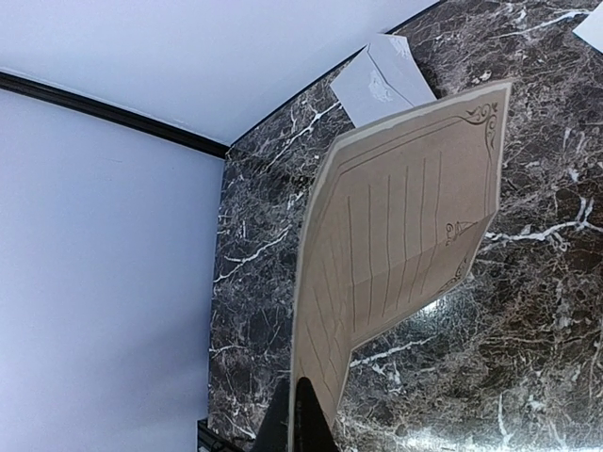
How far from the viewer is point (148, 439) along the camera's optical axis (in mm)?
577

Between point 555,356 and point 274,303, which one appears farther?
point 274,303

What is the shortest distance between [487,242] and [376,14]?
15.94 inches

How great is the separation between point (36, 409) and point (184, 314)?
421 mm

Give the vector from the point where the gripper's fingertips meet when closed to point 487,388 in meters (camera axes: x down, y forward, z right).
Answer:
(0.106, 0.155, 0.190)

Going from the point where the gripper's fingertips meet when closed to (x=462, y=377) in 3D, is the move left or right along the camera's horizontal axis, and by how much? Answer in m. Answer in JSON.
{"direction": "right", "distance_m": 0.172}

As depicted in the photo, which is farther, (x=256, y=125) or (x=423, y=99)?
(x=256, y=125)

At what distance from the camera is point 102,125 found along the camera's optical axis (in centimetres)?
68.1

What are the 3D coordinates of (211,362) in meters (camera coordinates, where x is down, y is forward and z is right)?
(0.305, 0.672, -0.184)

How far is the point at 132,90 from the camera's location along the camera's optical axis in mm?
640

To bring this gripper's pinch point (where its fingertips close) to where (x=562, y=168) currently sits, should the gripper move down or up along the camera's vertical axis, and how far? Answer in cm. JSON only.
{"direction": "up", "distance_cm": 10.9}

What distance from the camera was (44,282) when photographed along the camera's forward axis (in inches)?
20.86

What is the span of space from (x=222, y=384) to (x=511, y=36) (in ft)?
2.55

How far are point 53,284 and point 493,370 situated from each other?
0.76 m

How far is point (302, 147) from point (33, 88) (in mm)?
667

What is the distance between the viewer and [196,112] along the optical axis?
2.393ft

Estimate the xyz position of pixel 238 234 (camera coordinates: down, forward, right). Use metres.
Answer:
(0.015, 0.686, -0.115)

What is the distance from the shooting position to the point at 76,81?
584 millimetres

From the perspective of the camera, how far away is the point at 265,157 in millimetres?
671

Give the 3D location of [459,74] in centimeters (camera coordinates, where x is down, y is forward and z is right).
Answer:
(-19.4, 34.4, 21.2)

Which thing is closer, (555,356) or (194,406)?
(555,356)

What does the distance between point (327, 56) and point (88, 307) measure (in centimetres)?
70.5

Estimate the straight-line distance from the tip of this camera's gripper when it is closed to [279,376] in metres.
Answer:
0.44

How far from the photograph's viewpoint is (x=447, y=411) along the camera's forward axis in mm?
273

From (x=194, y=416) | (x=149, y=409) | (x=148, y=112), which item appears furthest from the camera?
(x=148, y=112)

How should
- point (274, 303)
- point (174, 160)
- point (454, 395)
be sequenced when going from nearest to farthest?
point (454, 395), point (274, 303), point (174, 160)

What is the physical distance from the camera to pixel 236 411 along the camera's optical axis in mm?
559
